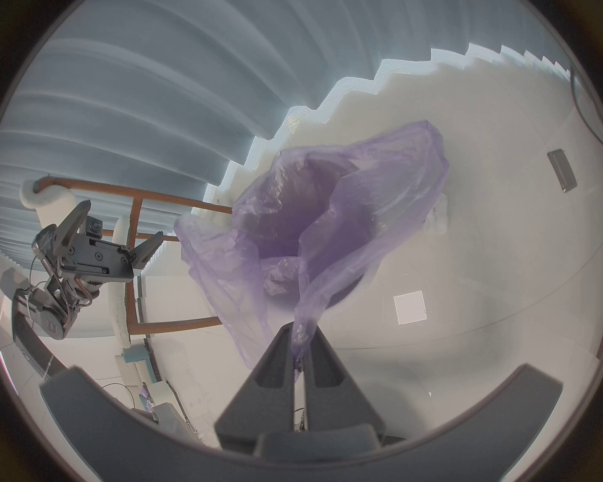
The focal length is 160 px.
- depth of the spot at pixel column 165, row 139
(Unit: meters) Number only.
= 0.388
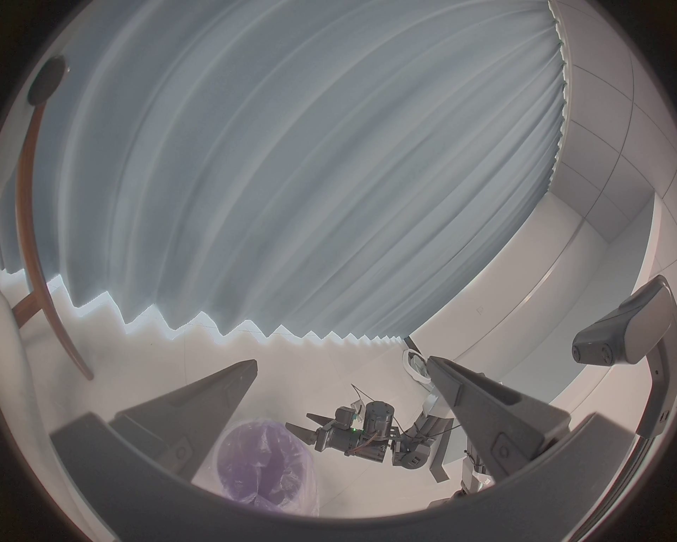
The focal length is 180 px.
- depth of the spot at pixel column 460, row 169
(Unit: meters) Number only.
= 0.576
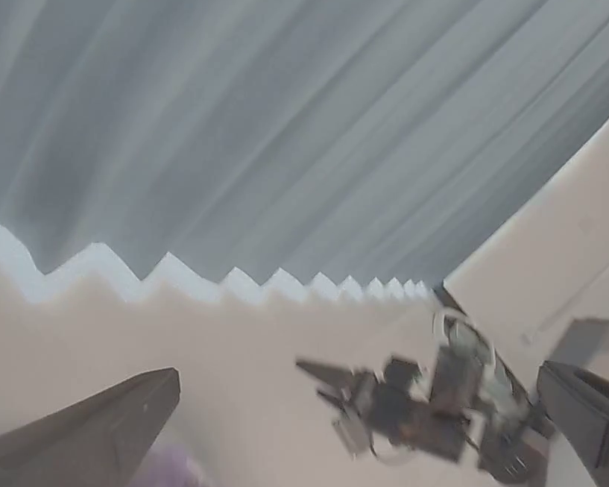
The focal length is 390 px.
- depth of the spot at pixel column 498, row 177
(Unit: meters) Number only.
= 1.415
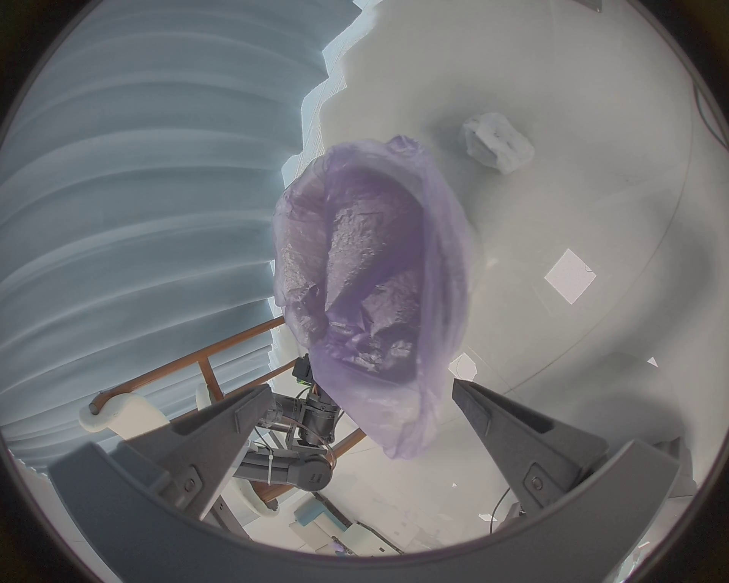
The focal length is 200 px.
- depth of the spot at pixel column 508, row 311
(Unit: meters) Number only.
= 0.279
